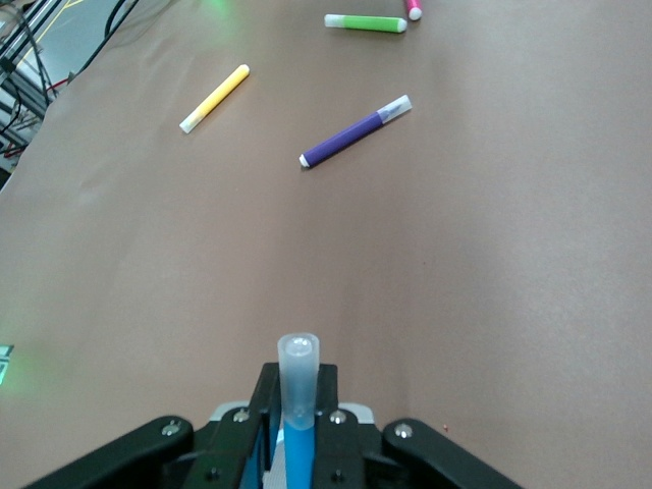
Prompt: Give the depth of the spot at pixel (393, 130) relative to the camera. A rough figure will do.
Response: 413 millimetres

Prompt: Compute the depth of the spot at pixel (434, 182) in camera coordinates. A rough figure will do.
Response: 362 millimetres

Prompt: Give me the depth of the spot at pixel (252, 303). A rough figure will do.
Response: 370 millimetres

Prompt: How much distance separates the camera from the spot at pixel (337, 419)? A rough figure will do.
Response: 116 millimetres

